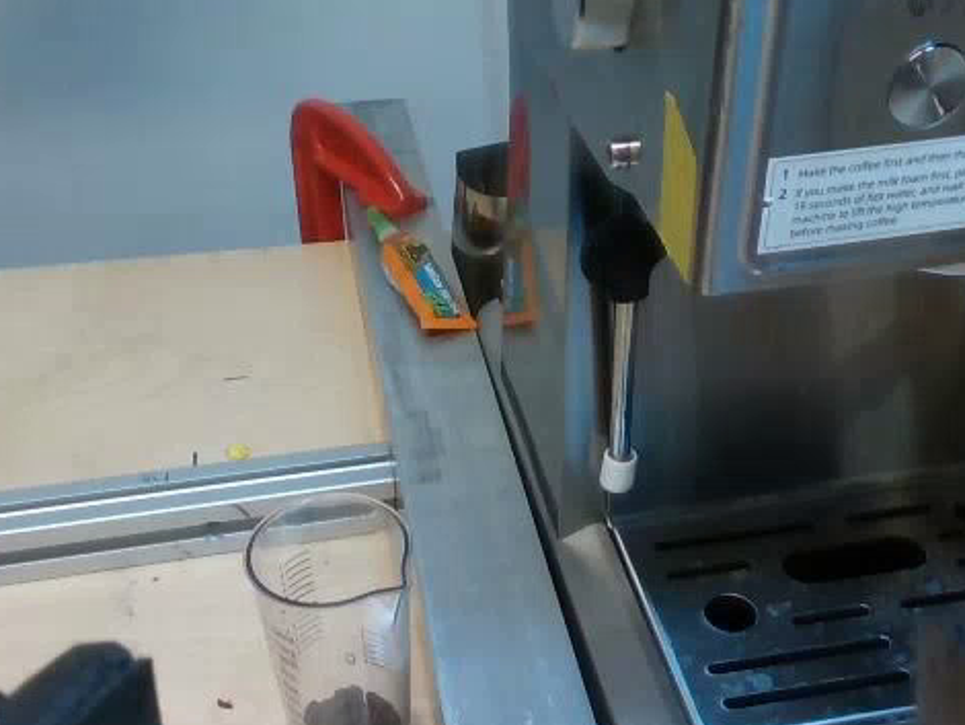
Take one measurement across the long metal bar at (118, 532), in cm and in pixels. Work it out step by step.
Physical size ≈ 3.7 cm
Edge pixels: (111, 480), (123, 565)
Apparent size = √((123 - 111)² + (565 - 480)²) = 86 px
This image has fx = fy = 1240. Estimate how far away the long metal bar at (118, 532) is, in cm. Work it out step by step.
Distance from the camera = focal length · physical size / apparent size = 1240 · 3.7 / 86 = 53.3 cm
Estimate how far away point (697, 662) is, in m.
0.429
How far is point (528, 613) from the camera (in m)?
0.456
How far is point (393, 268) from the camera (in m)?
0.627
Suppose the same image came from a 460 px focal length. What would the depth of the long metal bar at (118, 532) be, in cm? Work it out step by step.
Distance from the camera = focal length · physical size / apparent size = 460 · 3.7 / 86 = 19.8 cm
